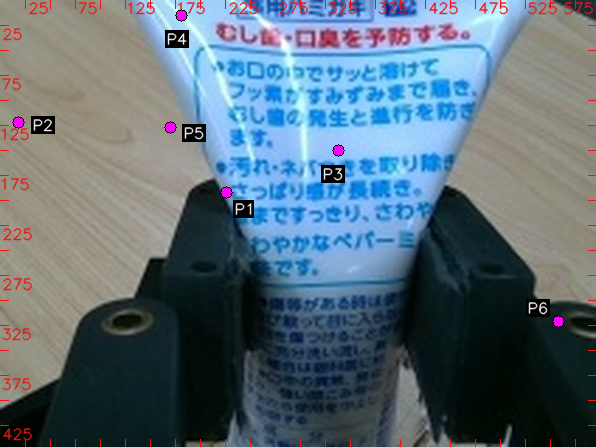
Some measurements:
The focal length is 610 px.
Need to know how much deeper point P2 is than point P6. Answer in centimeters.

22.8 cm

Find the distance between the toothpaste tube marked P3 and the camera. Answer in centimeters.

8.5 cm

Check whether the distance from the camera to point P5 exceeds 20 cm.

yes

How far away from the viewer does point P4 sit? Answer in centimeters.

8.2 cm

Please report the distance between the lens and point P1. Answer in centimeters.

8.8 cm

